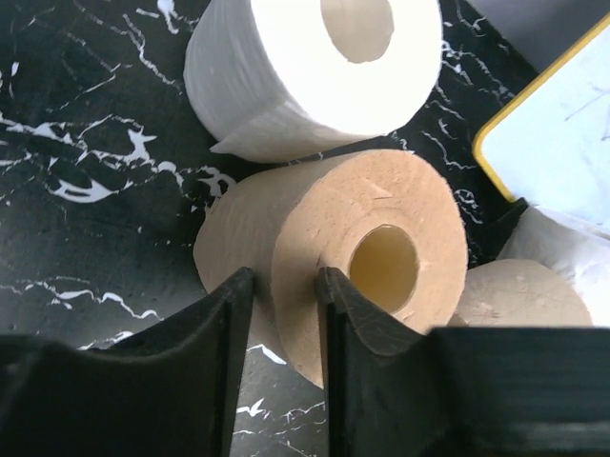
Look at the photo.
If a vertical line is drawn on the image halfway between the white paper roll at pixel (x=568, y=245) and the tan roll at pixel (x=374, y=214), is the tan roll at pixel (x=374, y=214) to its right or left? -> left
For which would a laser rangefinder at the camera measure a shorter light flight time: the tan roll at pixel (x=374, y=214) or the white paper roll at pixel (x=568, y=245)? -> the tan roll
If the tan roll at pixel (x=374, y=214) is tapped gently on its left side as the camera sees it, so it shifts a bit, are the white paper roll at pixel (x=568, y=245) and the tan roll at pixel (x=374, y=214) closer together or further apart afterwards? -> closer together
